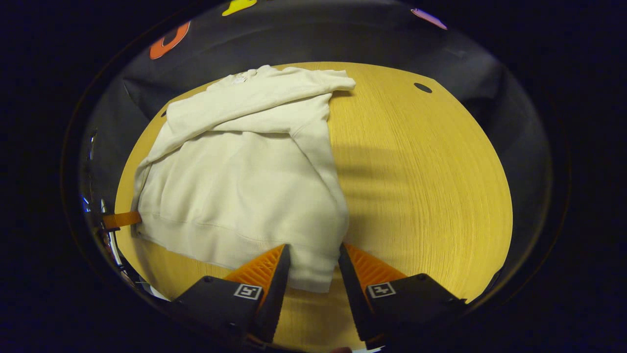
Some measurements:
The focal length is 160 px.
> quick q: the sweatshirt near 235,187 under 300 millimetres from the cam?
Yes
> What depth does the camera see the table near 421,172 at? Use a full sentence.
The table near 421,172 sits 165 millimetres from the camera.
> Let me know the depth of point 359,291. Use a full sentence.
Looking through the camera, point 359,291 is about 66 millimetres away.
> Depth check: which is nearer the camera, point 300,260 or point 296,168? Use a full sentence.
In the comparison between point 300,260 and point 296,168, the closer to the camera is point 300,260.
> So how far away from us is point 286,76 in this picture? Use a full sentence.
The camera is separated from point 286,76 by 278 millimetres.
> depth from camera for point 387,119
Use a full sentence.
Along the camera's viewing axis, point 387,119 is 209 millimetres out.
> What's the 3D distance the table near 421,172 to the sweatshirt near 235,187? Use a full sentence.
A straight line from the table near 421,172 to the sweatshirt near 235,187 would be 224 millimetres long.
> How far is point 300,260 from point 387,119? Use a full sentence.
Taking depth into account, point 300,260 and point 387,119 are 243 millimetres apart.
